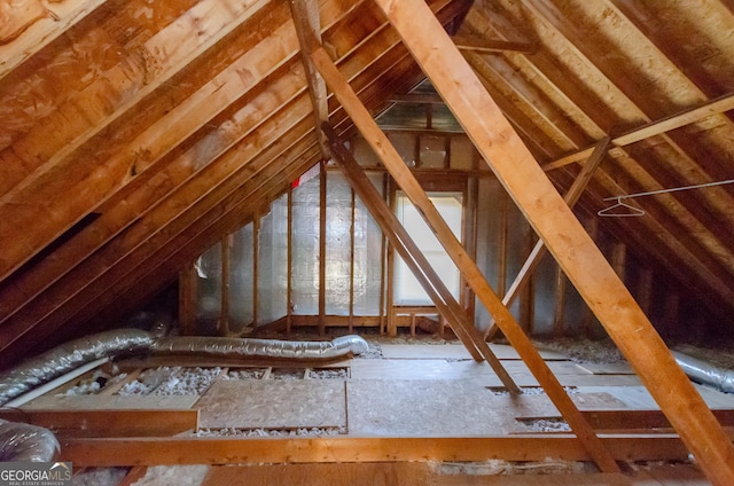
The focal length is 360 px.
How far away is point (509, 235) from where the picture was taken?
5113 millimetres

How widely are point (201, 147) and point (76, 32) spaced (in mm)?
933

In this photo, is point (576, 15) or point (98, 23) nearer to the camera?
point (98, 23)

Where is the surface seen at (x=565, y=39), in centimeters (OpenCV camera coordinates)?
(145, -149, 263)

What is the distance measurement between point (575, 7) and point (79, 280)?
387 cm

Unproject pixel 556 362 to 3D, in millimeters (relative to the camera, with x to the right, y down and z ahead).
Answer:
(2187, 1381, 4148)

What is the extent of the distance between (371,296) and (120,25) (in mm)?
4229

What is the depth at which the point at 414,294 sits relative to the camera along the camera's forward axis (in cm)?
649

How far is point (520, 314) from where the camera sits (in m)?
5.16

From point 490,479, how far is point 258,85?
107 inches

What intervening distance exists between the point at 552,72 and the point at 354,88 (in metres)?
1.69

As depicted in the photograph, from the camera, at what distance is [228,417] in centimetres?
271

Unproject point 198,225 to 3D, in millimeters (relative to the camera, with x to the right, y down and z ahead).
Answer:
(-1642, -174, 3518)

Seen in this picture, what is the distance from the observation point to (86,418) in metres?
2.53

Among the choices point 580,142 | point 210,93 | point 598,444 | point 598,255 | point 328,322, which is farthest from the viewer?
point 328,322

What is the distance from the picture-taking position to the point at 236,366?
3738 millimetres

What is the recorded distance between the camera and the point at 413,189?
2.47 metres

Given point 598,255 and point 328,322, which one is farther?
point 328,322

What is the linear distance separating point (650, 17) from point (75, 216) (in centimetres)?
341

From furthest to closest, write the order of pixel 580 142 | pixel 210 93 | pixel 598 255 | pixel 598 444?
pixel 580 142
pixel 598 444
pixel 210 93
pixel 598 255

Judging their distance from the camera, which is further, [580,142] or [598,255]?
[580,142]

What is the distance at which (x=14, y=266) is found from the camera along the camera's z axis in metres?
1.66

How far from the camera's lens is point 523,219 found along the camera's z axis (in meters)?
5.12
